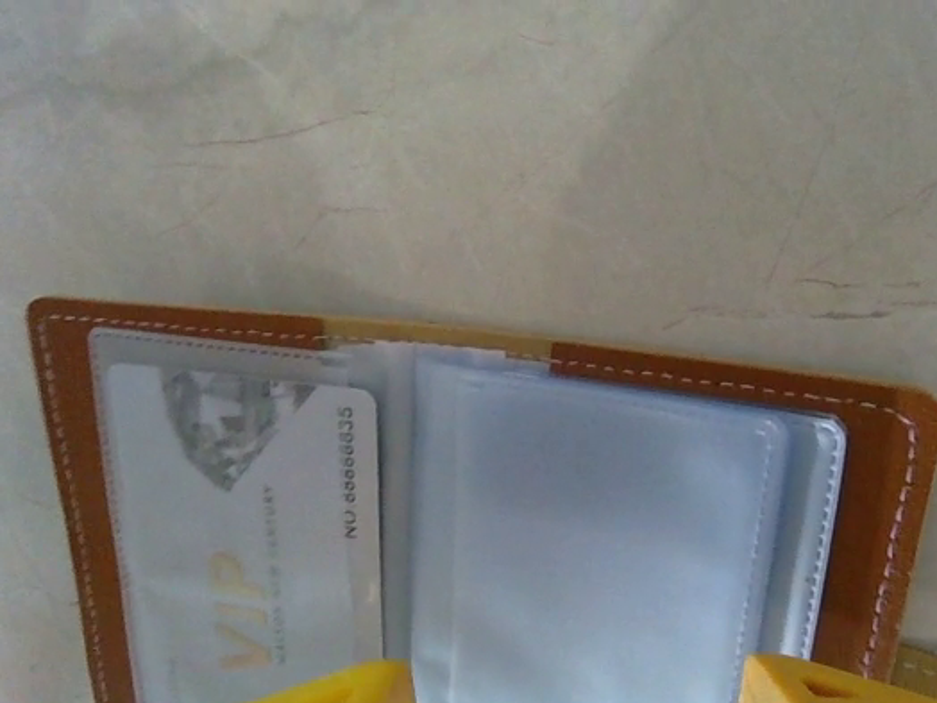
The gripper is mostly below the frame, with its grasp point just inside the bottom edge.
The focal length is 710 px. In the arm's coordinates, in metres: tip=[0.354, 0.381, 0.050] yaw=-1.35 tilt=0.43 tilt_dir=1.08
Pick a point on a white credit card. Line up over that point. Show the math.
White credit card: pixel (244, 482)
Spot straight below the gripper: (623, 620)
Error right in the picture ~ -0.071 m
Error up in the picture ~ 0.020 m
Picture right, in the arm's axes = (cos(yaw), sin(yaw)) = (cos(-1.35), sin(-1.35)) = (0.219, -0.976)
Picture up, in the arm's axes = (-sin(yaw), cos(yaw)) = (0.976, 0.219)
Move = error right * picture right + error up * picture up = -0.071 * (0.219, -0.976) + 0.020 * (0.976, 0.219) = (0.004, 0.074) m
New position = tip + move = (0.354, 0.381) + (0.004, 0.074) = (0.358, 0.455) m
Distance to move = sqrt(0.004**2 + 0.074**2) = 0.074 m
Lined up already (within 0.02 m)? 0.074 >= 0.02, so no
